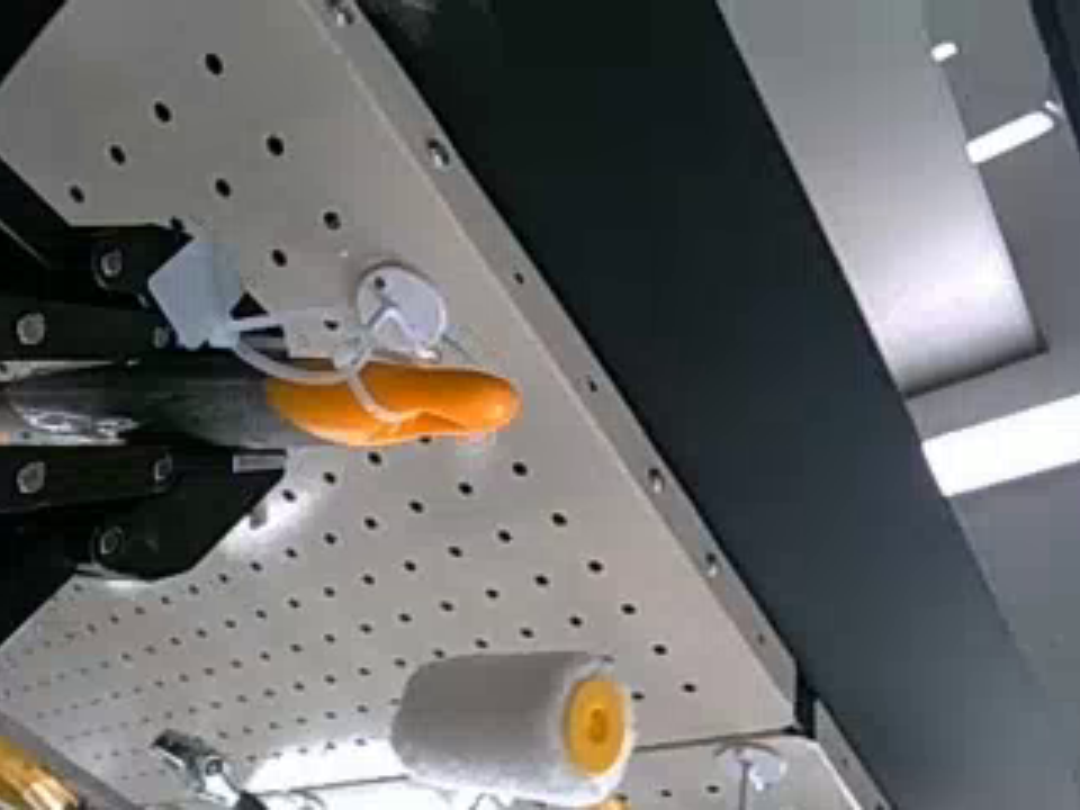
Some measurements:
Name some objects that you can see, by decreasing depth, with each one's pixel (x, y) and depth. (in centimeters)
1. metal pegboard hook: [754, 767], 36.7 cm
2. yellow plastic object: [595, 723], 21.4 cm
3. white paint roller: [555, 727], 20.4 cm

